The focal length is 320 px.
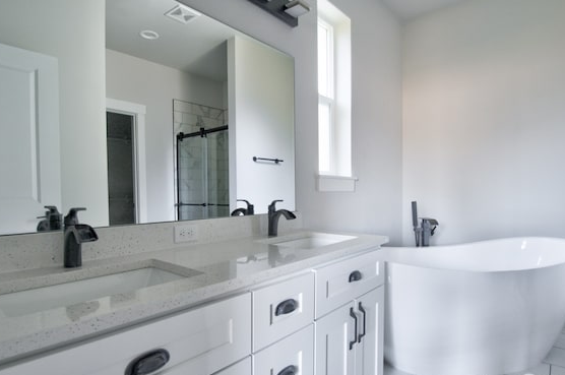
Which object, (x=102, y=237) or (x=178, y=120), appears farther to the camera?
(x=178, y=120)

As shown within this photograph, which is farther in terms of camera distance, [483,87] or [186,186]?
[483,87]

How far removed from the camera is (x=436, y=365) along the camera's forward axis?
1.81 m

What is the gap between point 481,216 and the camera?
9.48ft

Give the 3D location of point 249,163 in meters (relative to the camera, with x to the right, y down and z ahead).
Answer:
(-0.18, -0.13, 1.75)

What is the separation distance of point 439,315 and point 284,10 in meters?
1.96

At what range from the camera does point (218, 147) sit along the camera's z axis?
159cm

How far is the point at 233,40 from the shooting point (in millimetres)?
1635

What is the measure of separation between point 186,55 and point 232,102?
305 mm

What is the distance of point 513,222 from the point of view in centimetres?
272

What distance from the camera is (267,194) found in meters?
1.82

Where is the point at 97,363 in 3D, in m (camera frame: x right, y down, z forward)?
(-0.35, 0.34, 0.61)

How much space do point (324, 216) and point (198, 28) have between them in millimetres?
1376

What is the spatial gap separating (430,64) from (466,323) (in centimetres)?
255

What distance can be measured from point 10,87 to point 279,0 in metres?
1.37

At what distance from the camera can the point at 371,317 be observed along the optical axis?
157cm

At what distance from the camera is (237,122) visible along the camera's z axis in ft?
5.51

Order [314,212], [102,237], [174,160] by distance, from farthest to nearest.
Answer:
1. [314,212]
2. [174,160]
3. [102,237]

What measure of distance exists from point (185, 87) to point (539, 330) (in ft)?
7.68

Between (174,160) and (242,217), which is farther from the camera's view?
(242,217)

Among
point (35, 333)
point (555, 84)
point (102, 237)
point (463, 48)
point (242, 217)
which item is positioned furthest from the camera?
point (463, 48)

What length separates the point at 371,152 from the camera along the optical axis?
2.81 meters

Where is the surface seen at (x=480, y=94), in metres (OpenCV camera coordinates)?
(1.84, -0.87, 2.87)
